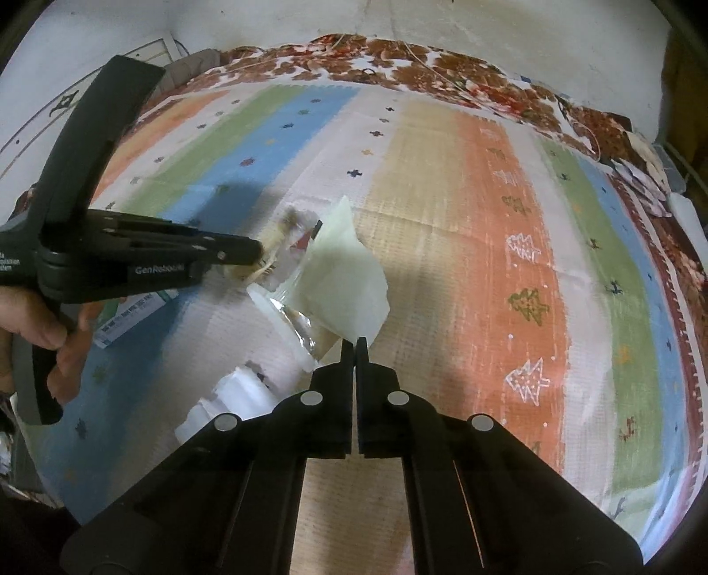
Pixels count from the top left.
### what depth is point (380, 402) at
Approx. 7.9 cm.

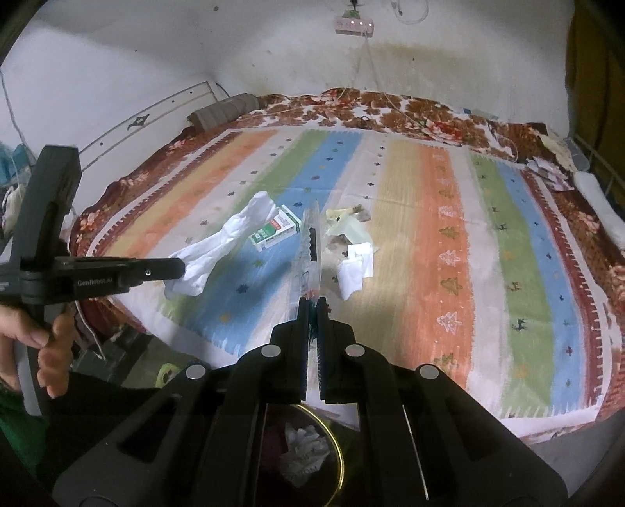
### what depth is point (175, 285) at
Approx. 20.1 cm.

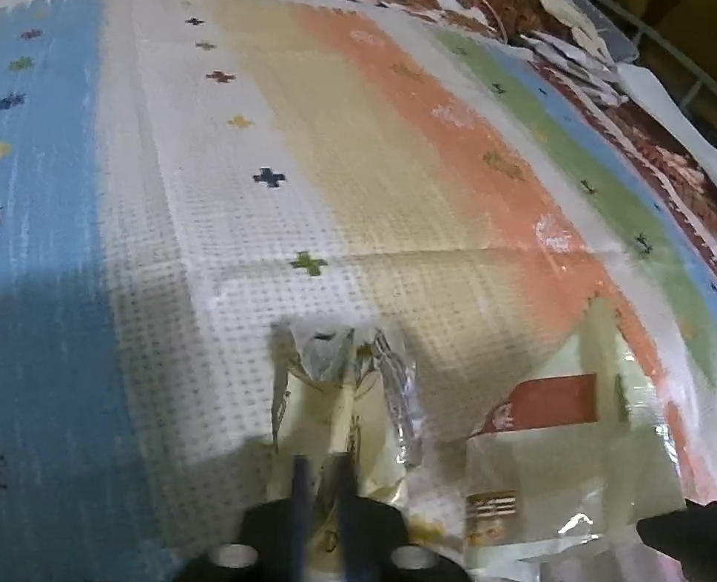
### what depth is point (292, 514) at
Approx. 8.7 cm.

